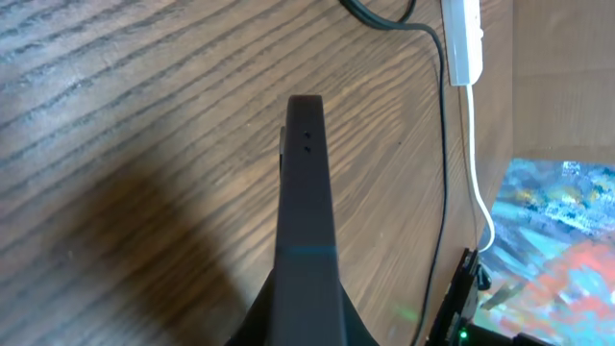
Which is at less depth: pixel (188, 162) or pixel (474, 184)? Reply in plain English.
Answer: Looking at pixel (188, 162) and pixel (474, 184), what sits nearer the lens is pixel (188, 162).
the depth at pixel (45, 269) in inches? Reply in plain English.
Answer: The camera is separated from pixel (45, 269) by 4.2 inches.
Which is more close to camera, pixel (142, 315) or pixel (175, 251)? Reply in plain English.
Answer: The nearer to the camera, of pixel (142, 315) and pixel (175, 251), is pixel (142, 315).
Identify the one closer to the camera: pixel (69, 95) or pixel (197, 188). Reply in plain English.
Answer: In the depth comparison of pixel (69, 95) and pixel (197, 188), the closer one is pixel (69, 95).
